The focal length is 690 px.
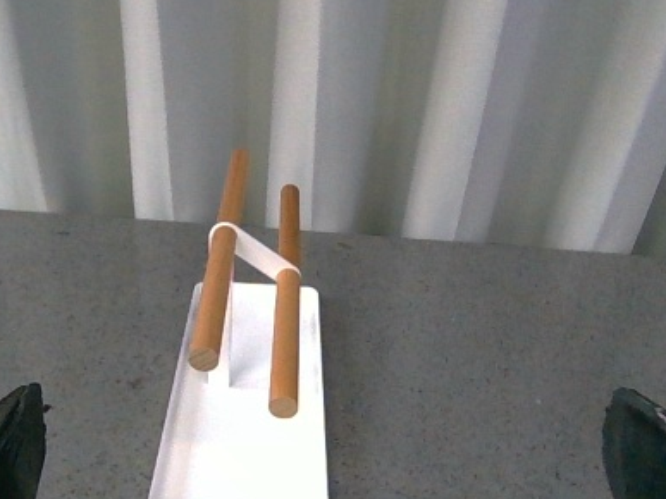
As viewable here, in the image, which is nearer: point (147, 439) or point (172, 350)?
point (147, 439)

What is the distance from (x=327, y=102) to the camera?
0.64 metres

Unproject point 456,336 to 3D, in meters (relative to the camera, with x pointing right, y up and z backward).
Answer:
(0.103, -0.073, -0.590)

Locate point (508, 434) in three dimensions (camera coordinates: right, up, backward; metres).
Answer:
(0.122, -0.130, -0.492)

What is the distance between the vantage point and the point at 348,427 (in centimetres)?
48.1

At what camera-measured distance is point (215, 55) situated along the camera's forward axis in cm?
63.4

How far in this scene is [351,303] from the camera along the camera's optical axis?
61.7cm

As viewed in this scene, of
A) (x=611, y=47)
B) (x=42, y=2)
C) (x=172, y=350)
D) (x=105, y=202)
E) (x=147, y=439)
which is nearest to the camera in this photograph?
(x=147, y=439)

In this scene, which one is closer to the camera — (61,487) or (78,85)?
(61,487)

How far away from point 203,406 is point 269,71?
1.068 feet

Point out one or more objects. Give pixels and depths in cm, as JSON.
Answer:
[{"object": "tray", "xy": [240, 449], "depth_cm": 44.7}]

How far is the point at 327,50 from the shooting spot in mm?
613

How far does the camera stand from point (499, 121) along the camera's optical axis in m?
0.67

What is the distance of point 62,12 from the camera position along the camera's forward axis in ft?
2.04

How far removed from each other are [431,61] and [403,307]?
0.23 meters

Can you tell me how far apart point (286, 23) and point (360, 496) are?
15.76 inches

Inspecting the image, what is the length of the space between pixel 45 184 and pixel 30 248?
0.08 m

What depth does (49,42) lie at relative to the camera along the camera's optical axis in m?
0.63
